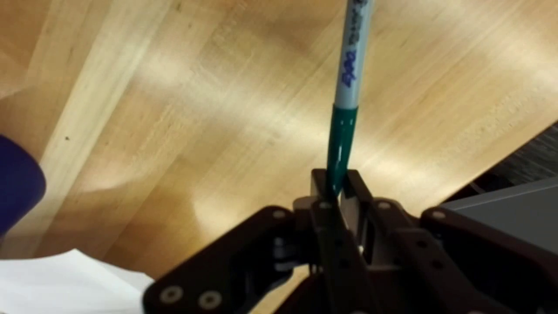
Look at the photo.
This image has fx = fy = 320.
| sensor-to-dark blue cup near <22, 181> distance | 22.4 centimeters |
